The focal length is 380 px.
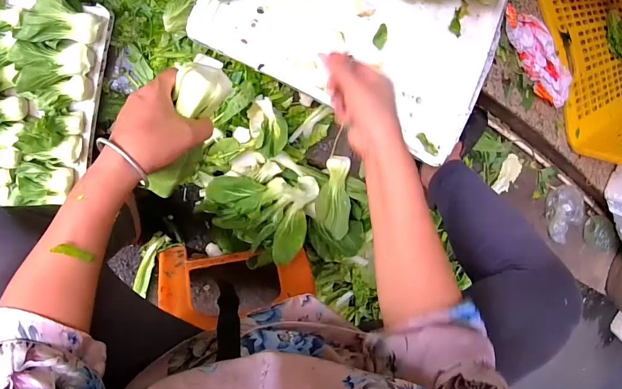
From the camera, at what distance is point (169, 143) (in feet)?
0.966

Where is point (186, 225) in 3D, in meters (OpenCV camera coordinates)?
(-0.253, 0.065, 0.741)

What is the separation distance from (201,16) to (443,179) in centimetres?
46.7

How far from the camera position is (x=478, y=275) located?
0.481 m

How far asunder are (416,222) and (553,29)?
62.3 centimetres

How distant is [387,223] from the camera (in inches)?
14.52

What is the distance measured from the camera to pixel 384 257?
0.374m

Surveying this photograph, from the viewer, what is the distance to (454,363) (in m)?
0.267

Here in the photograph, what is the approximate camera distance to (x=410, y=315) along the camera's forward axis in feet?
1.159

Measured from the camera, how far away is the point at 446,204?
0.604 m

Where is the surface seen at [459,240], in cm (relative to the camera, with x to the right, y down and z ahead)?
(23.3, 6.8, 55.3)

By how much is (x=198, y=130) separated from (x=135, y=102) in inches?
2.44

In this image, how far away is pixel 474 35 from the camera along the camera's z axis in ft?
1.800

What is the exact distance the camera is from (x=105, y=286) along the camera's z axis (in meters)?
0.401

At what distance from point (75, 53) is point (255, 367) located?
0.510 meters

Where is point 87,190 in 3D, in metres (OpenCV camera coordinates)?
(-0.173, -0.003, 0.257)
